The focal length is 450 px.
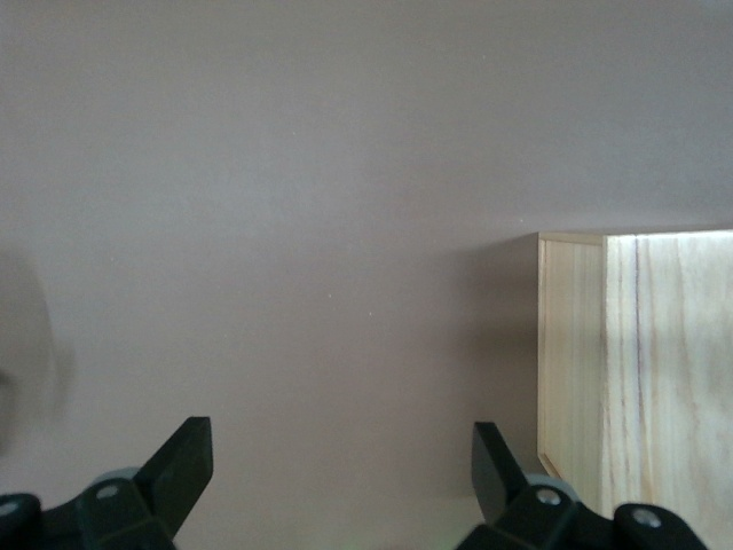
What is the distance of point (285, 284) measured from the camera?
0.671 meters

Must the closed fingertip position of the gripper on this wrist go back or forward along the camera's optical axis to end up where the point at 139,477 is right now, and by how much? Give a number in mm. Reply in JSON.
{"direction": "back", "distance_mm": 47}

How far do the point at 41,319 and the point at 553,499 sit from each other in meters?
0.819

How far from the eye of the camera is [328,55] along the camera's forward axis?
0.628 meters

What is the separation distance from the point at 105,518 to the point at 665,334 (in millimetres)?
493

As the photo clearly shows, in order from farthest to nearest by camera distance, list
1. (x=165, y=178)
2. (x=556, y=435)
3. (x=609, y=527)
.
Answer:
(x=165, y=178)
(x=556, y=435)
(x=609, y=527)

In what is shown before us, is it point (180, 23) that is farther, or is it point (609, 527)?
point (180, 23)

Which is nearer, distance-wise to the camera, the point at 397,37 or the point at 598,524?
the point at 598,524

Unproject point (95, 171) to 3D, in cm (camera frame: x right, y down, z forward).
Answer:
(-41.4, -16.4, 66.5)

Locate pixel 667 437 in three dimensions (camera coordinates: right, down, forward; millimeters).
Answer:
(307, 162, 454)

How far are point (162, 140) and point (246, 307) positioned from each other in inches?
10.94

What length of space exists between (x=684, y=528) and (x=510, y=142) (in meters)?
0.603

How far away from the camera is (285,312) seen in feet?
2.218

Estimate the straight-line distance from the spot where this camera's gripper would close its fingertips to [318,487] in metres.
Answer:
0.610

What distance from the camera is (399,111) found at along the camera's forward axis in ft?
2.076

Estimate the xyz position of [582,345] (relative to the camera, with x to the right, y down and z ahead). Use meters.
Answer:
(0.242, 0.075, 0.504)

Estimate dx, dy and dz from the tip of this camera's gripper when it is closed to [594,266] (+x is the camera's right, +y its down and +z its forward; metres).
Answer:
(0.247, -0.076, 0.300)

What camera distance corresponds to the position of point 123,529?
84 mm

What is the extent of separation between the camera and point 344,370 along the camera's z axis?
682mm

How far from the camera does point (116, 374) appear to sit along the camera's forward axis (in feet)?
2.302

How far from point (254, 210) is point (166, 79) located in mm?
228

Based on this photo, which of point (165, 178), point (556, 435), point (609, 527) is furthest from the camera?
point (165, 178)

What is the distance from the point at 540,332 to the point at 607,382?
0.208 meters

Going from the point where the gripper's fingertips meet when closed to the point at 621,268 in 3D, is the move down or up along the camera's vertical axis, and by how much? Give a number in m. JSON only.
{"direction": "up", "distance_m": 0.073}

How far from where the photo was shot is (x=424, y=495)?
699 mm

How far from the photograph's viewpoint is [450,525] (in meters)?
0.703

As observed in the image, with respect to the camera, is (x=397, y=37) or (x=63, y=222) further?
(x=63, y=222)
